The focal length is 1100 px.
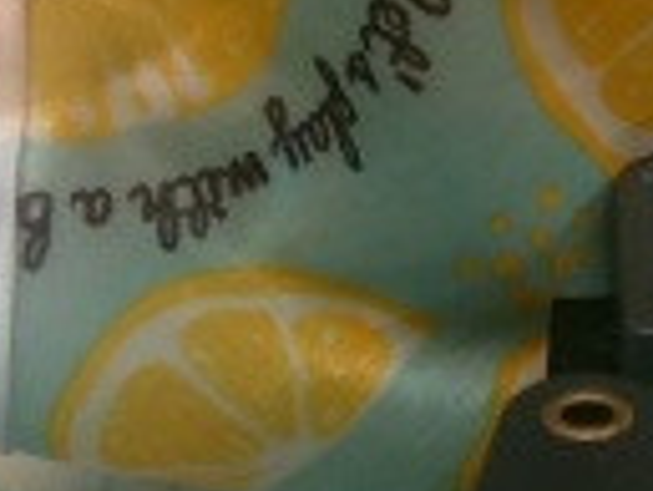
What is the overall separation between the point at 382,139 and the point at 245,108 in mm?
12

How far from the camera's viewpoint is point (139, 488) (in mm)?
104

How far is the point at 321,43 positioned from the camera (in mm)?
101

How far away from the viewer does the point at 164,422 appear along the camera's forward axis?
10.3cm

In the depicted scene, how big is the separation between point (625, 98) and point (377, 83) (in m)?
0.024

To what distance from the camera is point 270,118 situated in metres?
0.104

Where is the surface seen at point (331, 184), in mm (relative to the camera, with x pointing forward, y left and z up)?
(105, -1, 6)

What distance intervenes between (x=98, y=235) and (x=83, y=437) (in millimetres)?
18

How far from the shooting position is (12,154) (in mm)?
107

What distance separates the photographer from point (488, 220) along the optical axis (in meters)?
0.106

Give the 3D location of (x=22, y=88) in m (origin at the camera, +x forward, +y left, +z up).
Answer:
(0.107, 0.026, 0.014)

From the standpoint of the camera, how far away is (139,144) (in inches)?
4.14

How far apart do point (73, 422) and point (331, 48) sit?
0.129 feet

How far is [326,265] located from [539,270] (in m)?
0.020

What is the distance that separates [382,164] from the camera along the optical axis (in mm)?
104

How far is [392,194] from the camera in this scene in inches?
4.15

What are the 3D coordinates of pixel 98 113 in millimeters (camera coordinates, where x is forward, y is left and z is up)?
(106, 20, 12)
